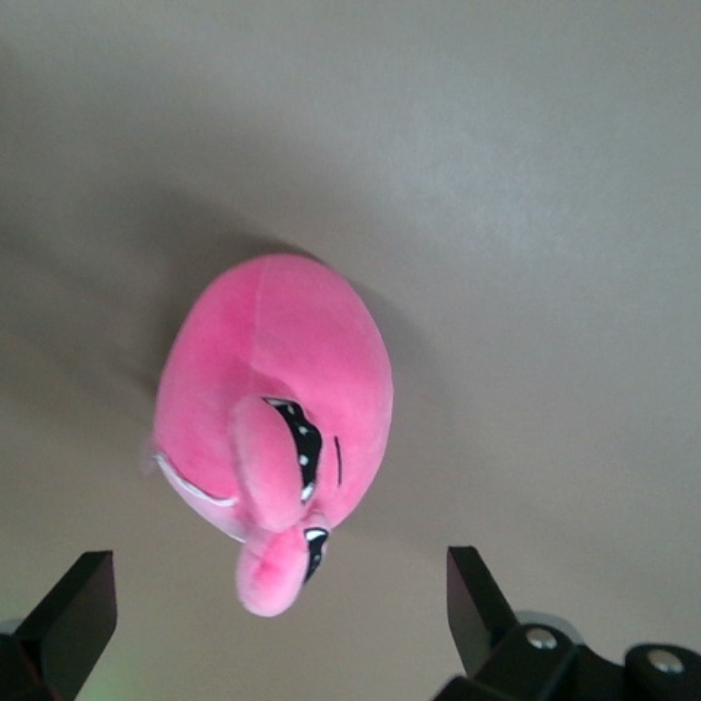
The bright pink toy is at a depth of 0.27 metres.
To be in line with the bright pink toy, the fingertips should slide 0.01 metres to the left.
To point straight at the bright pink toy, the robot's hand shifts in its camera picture up.
